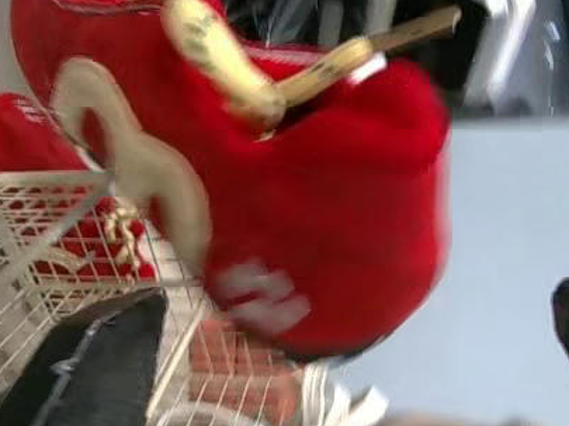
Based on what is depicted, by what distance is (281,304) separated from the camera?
5.03 inches

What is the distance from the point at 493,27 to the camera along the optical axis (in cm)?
20.2

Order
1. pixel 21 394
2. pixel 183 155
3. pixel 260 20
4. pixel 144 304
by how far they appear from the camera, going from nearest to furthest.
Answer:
pixel 21 394, pixel 144 304, pixel 183 155, pixel 260 20

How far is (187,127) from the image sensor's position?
0.125m

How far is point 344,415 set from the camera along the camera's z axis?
269 mm

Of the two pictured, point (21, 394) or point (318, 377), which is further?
point (318, 377)

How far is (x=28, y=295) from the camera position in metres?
0.310

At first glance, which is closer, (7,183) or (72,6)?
(72,6)

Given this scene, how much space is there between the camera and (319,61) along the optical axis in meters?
0.119

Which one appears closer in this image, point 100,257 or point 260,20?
point 260,20

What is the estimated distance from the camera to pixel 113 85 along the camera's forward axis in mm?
140

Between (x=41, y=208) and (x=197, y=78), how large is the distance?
0.182m

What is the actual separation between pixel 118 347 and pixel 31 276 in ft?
0.834

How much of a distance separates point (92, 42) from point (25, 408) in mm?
106

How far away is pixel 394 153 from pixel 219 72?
0.041 m

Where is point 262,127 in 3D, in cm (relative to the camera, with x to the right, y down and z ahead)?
(-0.5, -1.8, 11.8)

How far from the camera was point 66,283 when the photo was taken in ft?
1.003

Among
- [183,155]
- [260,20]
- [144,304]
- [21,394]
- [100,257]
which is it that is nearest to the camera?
[21,394]

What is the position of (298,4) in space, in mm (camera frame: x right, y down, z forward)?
(5, -78, 211)

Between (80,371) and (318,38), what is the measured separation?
0.577 feet

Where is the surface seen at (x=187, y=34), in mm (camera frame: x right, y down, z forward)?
(-20, -36, 114)

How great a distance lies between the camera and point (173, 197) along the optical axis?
0.435 feet

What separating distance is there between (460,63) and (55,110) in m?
0.149
